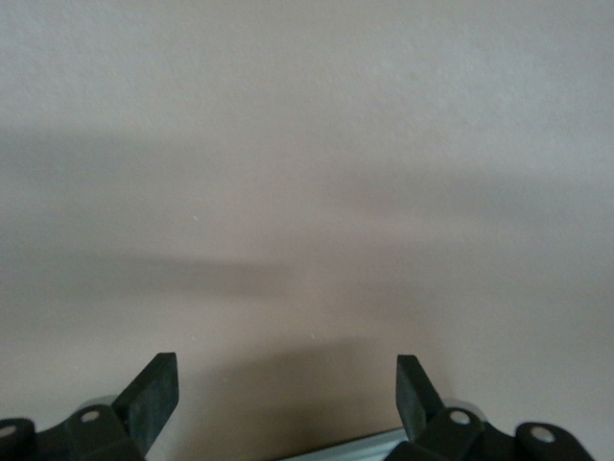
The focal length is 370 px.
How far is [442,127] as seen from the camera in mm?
258

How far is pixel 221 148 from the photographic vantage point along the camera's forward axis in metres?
0.250

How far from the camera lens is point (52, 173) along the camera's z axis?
24.6 cm

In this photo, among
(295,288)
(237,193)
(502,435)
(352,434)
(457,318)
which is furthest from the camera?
(352,434)

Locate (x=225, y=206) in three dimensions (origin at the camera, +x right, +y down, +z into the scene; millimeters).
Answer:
(-59, -19, 262)

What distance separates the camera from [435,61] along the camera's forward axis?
0.804 ft

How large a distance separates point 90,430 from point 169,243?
17.9cm

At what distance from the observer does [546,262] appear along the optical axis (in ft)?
0.977

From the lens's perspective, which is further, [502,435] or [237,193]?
[237,193]

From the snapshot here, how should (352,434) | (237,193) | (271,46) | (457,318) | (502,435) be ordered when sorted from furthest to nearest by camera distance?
(352,434), (457,318), (237,193), (271,46), (502,435)

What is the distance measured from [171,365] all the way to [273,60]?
18.9 cm

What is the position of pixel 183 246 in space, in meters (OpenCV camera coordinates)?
(-0.091, 0.008, 0.268)

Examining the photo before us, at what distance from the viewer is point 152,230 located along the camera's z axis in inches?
10.33

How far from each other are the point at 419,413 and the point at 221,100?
0.211 m

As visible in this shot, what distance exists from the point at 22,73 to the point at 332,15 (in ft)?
0.640

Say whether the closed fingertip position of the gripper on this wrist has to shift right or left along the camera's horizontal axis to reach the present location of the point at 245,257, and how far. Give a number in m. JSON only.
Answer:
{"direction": "left", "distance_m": 0.037}

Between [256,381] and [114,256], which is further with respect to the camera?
[256,381]

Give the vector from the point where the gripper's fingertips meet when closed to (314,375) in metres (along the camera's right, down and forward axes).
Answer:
(0.014, 0.055, 0.146)

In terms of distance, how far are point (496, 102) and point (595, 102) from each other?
7.4 centimetres

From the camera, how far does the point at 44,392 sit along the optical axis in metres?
0.294

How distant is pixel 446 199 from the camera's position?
0.274 meters

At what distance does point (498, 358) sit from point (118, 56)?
37.0 cm

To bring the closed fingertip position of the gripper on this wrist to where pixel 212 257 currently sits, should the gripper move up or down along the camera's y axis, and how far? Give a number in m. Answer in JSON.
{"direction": "up", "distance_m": 0.045}

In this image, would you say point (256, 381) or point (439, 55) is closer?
point (439, 55)

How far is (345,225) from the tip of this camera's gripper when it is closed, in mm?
134

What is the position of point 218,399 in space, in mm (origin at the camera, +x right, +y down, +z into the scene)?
(-77, 138, 310)

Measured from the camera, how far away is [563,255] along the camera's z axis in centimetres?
29.7
